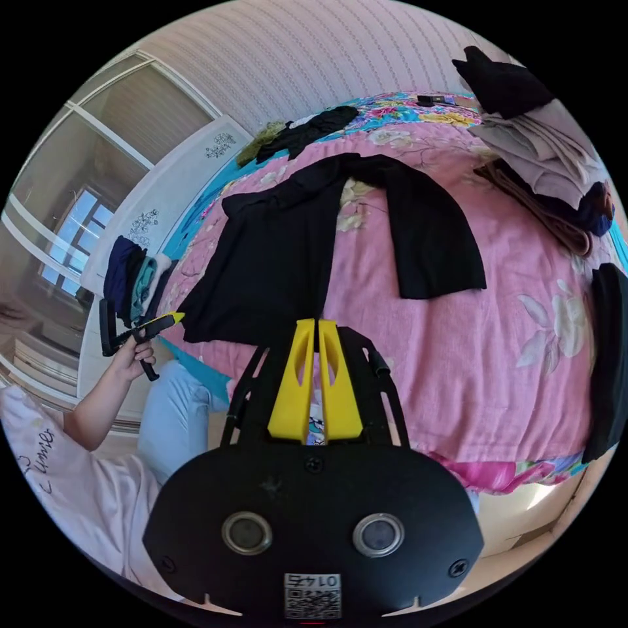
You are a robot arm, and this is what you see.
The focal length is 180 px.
**Question:** Of the two, the pink floral quilt seen at (458,366) and the point at (449,280), which is closest to the camera?
**Answer:** pink floral quilt seen at (458,366)

**Question:** Between the black long sleeve seen at (275,261) and the point at (436,250), which is at greater depth?
**Answer:** black long sleeve seen at (275,261)

**Question:** Do you think the point at (346,256) or the point at (348,390) is closer to the camera?
**Answer:** point at (348,390)

**Question:** The pink floral quilt seen at (458,366) to the black long sleeve seen at (275,261), how far? [centimeters]
**Answer:** 32.6

**Question:** For this image, is the point at (329,190) less than 64 cm away from the camera? Yes or no?
**Answer:** Yes.

**Question:** dist the point at (348,390) to the point at (366,266)? [centimeters]
**Answer:** 20.9

